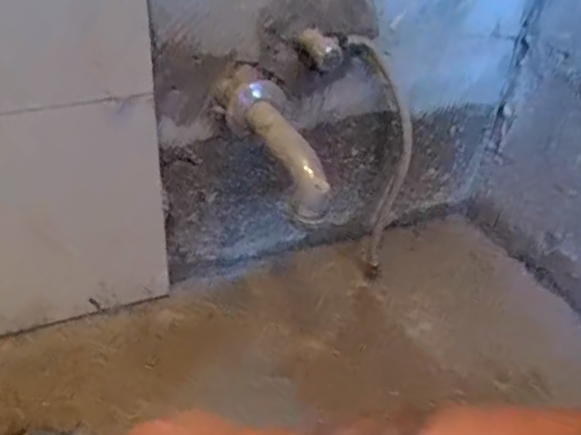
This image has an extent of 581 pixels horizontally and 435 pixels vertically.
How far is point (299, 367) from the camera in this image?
0.78 m

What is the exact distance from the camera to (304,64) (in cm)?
66.8

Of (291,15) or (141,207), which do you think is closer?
(291,15)

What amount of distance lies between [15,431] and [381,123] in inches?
22.50

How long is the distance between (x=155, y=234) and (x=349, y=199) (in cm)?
28.8

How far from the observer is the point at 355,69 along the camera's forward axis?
0.69 meters

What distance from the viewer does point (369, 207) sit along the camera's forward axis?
0.87 m

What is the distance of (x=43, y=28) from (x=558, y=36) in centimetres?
60.3

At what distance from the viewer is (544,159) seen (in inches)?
32.04

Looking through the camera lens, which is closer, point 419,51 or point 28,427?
point 28,427

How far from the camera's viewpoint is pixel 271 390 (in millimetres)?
751

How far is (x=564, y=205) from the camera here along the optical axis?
0.81m

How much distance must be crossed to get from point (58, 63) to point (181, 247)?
30.1 cm

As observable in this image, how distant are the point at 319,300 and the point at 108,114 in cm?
40.2

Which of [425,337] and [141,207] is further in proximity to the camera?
[425,337]

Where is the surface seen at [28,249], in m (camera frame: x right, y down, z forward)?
(-0.307, 0.037, 0.667)

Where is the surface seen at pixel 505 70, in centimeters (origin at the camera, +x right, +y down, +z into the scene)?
(29.0, -19.9, 79.3)

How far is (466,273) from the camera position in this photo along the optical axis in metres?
0.91

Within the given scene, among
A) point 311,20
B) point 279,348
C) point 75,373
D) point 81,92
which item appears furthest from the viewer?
point 279,348

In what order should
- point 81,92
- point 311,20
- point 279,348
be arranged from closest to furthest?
point 81,92, point 311,20, point 279,348

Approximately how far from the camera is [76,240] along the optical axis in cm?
68.6

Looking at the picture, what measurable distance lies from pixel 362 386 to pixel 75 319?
15.19 inches

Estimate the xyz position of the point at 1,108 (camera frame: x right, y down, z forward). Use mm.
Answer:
(-289, -109, 568)
